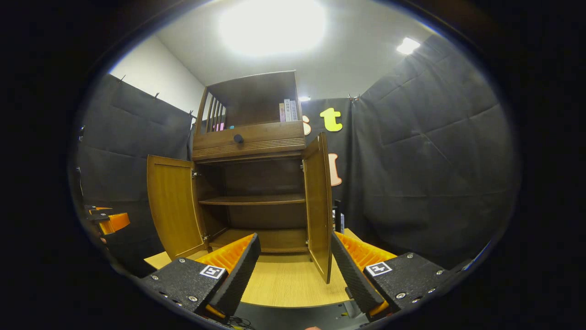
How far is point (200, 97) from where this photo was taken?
1.939 metres

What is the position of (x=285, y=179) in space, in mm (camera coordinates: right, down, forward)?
(-53, 78, 894)

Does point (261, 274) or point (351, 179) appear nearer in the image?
point (261, 274)

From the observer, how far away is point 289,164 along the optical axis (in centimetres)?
89.9

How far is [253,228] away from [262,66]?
8.385 ft

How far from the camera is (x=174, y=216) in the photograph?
0.430 m

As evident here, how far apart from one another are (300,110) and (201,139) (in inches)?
20.15

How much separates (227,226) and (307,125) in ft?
3.841

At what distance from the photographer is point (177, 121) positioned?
47.40 inches

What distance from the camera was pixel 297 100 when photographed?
66.7 cm

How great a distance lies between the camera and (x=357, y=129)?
1161 mm

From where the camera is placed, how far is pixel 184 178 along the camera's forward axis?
52.8 centimetres

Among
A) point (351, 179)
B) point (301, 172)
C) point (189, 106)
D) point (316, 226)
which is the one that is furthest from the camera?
point (189, 106)

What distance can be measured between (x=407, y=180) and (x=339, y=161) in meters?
0.675

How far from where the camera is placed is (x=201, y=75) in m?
1.800

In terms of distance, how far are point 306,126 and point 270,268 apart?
1277 mm

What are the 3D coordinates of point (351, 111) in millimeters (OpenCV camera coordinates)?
(575, -644, 1295)

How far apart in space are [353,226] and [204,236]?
1.109 metres

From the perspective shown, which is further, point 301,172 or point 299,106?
point 301,172

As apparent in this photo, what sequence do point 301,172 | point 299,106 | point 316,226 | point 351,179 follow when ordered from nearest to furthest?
point 316,226 → point 299,106 → point 301,172 → point 351,179

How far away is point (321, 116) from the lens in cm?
133.0

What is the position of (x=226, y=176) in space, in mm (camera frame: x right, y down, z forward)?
(-447, 60, 902)

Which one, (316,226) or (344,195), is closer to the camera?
(316,226)
